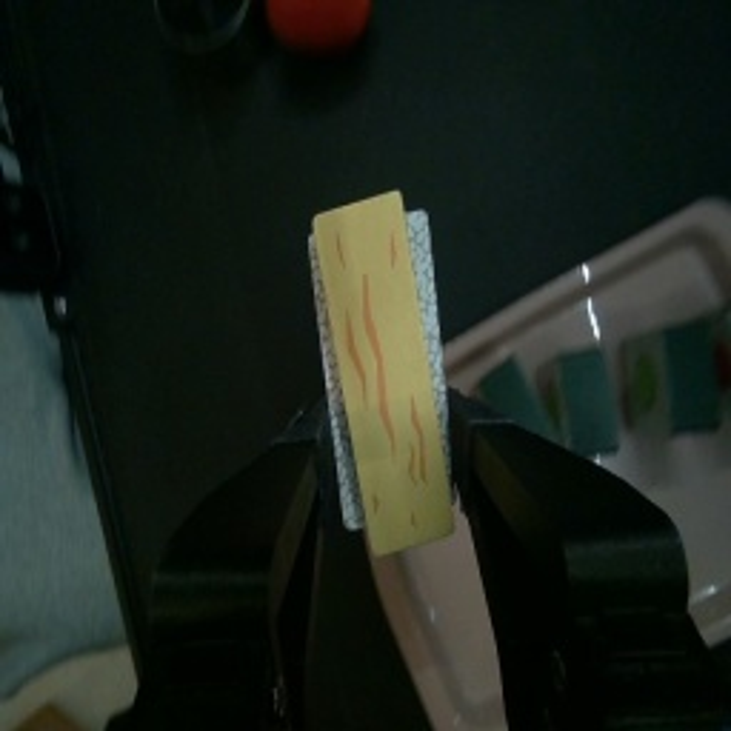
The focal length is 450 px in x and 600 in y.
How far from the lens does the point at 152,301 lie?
0.262 m

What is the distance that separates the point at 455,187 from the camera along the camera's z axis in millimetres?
237

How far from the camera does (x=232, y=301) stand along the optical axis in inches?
10.00

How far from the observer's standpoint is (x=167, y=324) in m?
0.260

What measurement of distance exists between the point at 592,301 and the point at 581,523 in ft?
0.549

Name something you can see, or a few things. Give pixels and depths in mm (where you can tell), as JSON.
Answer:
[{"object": "pink tray", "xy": [675, 503], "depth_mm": 209}, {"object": "egg sushi", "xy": [381, 332]}]

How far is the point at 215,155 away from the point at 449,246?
141mm

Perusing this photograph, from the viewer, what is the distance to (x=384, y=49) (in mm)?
248

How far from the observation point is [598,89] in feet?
0.757

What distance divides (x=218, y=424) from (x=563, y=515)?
0.210 meters

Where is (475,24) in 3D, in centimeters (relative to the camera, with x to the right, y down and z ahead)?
(5.8, -13.8, 24.2)

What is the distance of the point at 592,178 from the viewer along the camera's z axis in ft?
0.747

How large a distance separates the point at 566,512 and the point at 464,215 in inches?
6.91

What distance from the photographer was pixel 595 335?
21.9cm

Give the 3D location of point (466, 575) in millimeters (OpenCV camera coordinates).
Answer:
(50, 81, 227)
